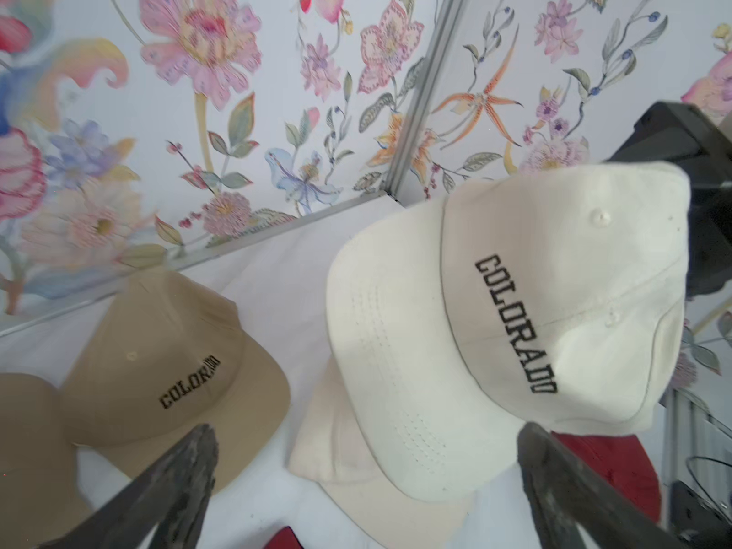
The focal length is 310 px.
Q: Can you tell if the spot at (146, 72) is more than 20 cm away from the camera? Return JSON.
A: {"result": true}
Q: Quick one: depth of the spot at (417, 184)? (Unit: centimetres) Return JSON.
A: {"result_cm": 84.0}
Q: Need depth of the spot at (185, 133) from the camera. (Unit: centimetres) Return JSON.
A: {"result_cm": 43.0}
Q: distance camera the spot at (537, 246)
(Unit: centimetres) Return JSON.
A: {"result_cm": 15.1}
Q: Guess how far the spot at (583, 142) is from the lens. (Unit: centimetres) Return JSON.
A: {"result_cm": 56.9}
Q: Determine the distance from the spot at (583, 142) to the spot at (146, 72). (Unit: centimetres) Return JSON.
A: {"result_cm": 69.9}
